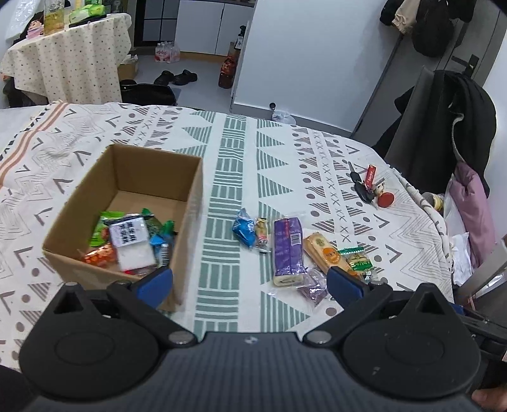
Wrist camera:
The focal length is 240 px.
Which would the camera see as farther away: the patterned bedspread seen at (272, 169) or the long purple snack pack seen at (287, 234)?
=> The more distant is the patterned bedspread.
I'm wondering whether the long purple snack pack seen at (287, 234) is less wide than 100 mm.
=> yes
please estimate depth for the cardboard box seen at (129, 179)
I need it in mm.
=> Maybe 364 mm.
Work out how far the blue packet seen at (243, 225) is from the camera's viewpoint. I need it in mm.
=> About 362 mm from the camera.
